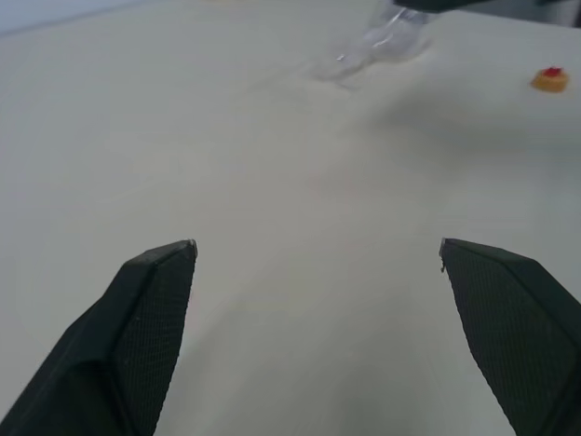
What's the z-distance of point [527, 85] from the camera? Use a full sentence.
Answer:
Measured from the camera, point [527, 85] is 40.2 centimetres away.
Point [527, 85] is how far from the small yellow-and-red cap located at [548, 77]? Use a full sentence.
Answer:
The actual distance between the small yellow-and-red cap located at [548, 77] and point [527, 85] is close to 2.1 centimetres.
Determine the additional camera distance of the small yellow-and-red cap located at [548, 77] over point [526, 284]. Use a full sentence.
Answer:
Behind point [526, 284], at a greater camera distance, sits the small yellow-and-red cap located at [548, 77], by 31.5 centimetres.
Between point [399, 54] and point [516, 411], what's closest to the camera? Use a full sentence.
Answer:
Of point [399, 54] and point [516, 411], the camera is closer to point [516, 411].
Is point [516, 354] set back farther from the camera than point [371, 93]? Answer yes or no.
Answer:
no
What's the z-distance of point [543, 101] from the camera? Use a full sentence.
Answer:
Point [543, 101] is at a depth of 37.5 centimetres.
